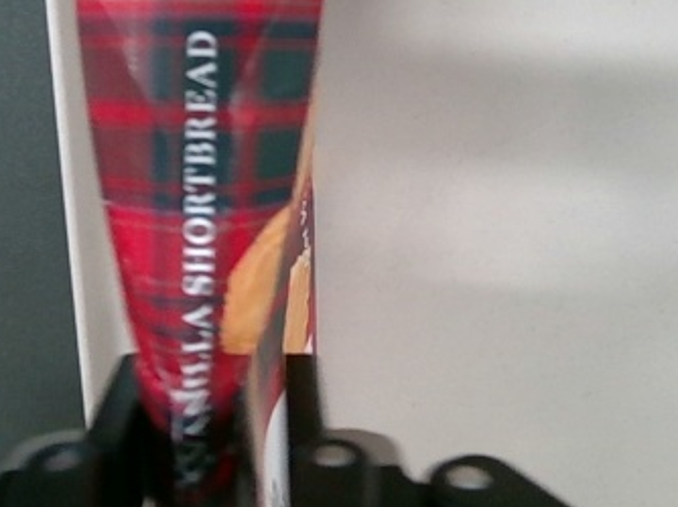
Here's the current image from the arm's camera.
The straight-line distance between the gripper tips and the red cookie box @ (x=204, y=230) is 0.058 m.
